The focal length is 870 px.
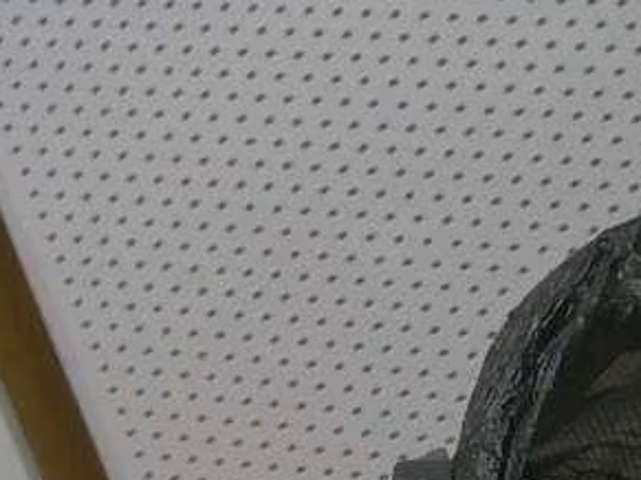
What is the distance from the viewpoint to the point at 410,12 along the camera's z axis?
55.2 cm

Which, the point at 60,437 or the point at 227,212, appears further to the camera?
the point at 60,437

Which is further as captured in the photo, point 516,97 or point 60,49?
point 60,49

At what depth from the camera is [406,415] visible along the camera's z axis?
559 mm

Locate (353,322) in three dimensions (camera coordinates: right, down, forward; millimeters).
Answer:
(22, 55, 564)

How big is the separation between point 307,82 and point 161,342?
19.7cm

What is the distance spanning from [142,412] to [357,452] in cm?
14.8

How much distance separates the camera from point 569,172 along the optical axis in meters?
0.53

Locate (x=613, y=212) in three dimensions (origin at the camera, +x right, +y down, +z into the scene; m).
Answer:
(0.184, -0.017, 0.529)

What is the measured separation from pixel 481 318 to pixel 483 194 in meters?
0.08

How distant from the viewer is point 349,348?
565 millimetres

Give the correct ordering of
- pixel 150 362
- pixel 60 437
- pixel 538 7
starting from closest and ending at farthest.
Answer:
pixel 538 7 → pixel 150 362 → pixel 60 437

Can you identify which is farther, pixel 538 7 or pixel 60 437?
pixel 60 437

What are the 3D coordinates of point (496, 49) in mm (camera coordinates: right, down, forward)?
(111, -119, 542)

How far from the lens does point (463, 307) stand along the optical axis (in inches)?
21.63

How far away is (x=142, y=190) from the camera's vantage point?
1.935ft

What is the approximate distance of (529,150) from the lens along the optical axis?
0.54 m

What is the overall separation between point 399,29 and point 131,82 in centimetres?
17.9

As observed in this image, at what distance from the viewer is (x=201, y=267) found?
22.96 inches

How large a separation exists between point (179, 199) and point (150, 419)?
149mm

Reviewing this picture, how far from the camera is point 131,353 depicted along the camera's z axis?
59.4 cm

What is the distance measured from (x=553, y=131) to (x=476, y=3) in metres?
0.09

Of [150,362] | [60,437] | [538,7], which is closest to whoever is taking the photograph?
[538,7]
